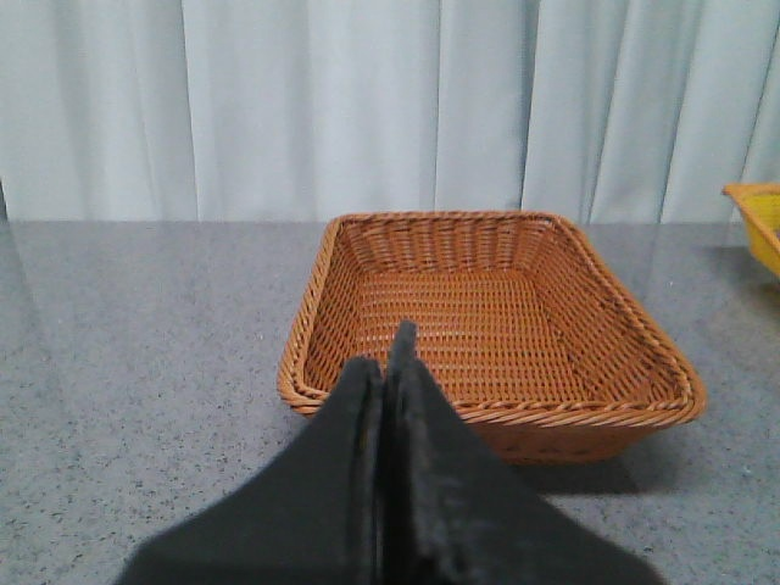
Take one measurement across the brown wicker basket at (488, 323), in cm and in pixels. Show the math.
True size ≈ 26.8 cm
Edge pixels: (306, 287), (697, 375)
Size in the image = √((697 − 306)² + (375 − 287)²) = 401 px
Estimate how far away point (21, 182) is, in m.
0.78
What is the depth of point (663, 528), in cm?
32.7
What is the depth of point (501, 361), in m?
0.46
